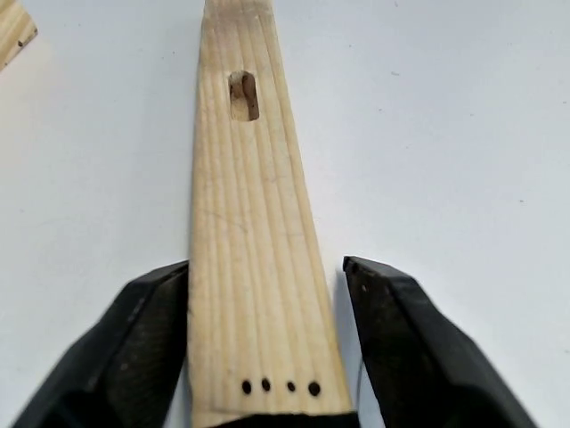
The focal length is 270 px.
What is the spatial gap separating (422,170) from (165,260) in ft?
0.392

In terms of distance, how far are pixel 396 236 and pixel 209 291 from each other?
7.8 centimetres

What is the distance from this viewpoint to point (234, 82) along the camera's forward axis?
120 mm

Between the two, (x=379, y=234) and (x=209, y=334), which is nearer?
(x=209, y=334)

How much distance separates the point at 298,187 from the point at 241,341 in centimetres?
5.4

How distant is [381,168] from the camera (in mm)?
125

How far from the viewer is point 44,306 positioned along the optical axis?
0.099 meters

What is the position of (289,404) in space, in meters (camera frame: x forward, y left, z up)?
(0.066, -0.003, -0.040)

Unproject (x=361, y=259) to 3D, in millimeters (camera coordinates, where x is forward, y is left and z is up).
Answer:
(94, -28, -7)

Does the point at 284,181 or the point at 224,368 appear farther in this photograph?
the point at 284,181

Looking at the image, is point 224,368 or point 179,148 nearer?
point 224,368

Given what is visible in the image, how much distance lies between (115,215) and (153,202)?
1.6 centimetres

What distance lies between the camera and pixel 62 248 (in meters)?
0.107

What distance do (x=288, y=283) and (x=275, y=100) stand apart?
0.077 meters

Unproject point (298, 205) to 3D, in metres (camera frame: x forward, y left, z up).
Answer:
(0.093, -0.007, 0.011)

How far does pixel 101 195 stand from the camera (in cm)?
11.6

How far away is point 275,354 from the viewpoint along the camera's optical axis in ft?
0.236

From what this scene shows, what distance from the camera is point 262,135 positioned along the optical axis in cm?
10.4

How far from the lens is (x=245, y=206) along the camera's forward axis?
9.2 cm

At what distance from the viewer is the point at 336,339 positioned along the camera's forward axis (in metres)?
0.074
